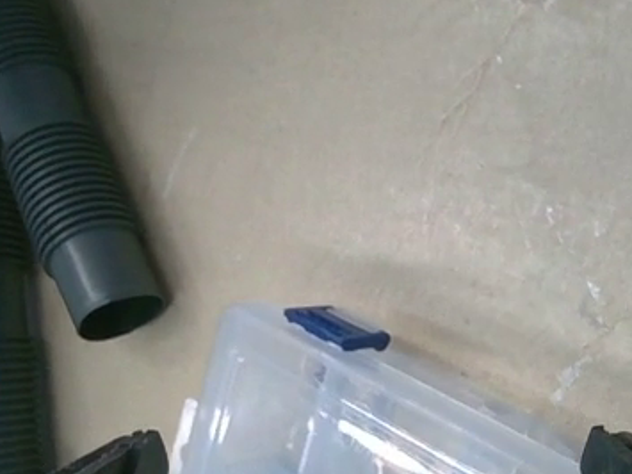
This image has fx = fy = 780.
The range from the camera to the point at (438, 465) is 20.7 centimetres.
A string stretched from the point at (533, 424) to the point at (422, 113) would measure 11.2 centimetres.
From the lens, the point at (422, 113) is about 26.8 centimetres away.
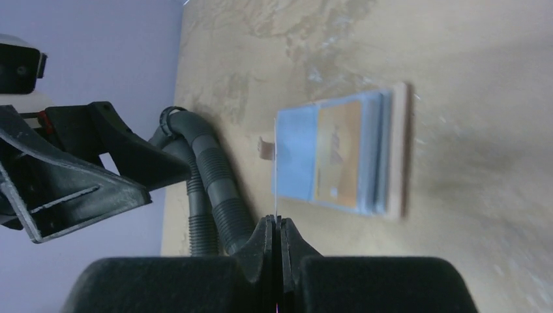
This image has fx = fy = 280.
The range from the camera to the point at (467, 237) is 17.4 centimetres.
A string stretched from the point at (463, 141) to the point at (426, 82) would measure 5.1 centimetres.
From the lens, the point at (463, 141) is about 17.8 centimetres away.
